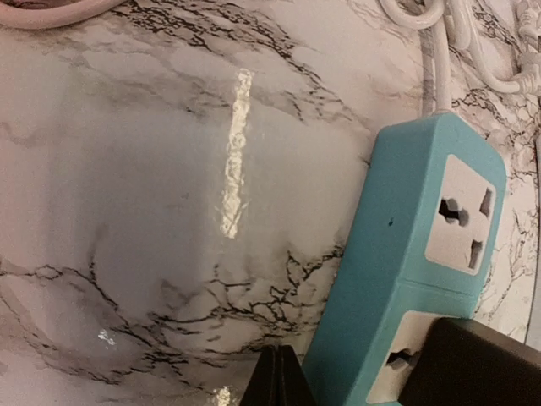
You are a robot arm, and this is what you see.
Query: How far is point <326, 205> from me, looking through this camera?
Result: 3.9 in
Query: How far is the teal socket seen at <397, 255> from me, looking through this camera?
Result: 3.0 in
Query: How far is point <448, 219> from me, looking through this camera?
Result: 3.1 in
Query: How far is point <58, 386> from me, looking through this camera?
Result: 2.8 in
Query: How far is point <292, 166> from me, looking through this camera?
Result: 3.7 in
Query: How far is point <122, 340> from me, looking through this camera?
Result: 3.2 in
